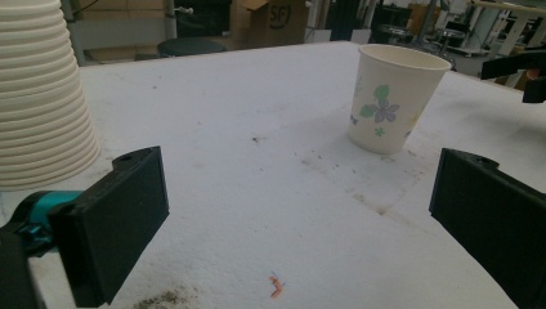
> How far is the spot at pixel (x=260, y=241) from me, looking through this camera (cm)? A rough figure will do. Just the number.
16
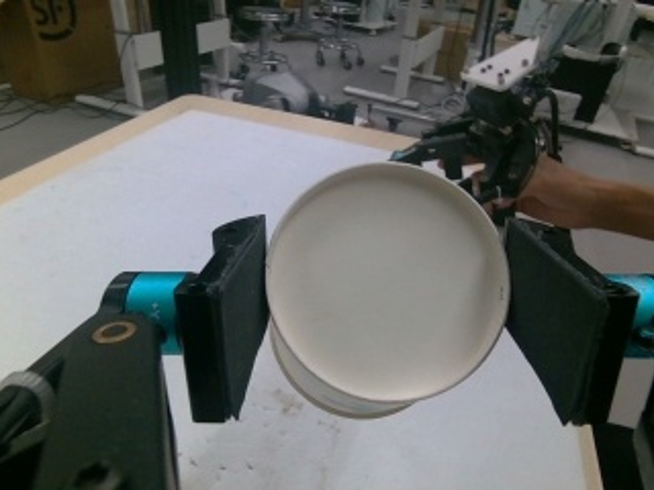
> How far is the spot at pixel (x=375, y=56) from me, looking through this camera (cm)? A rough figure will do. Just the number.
368
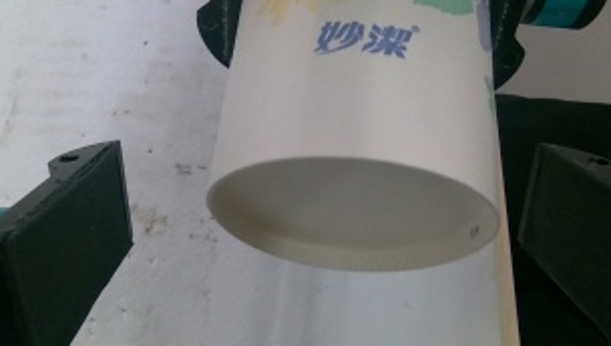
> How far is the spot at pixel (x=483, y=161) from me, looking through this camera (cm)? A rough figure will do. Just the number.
8
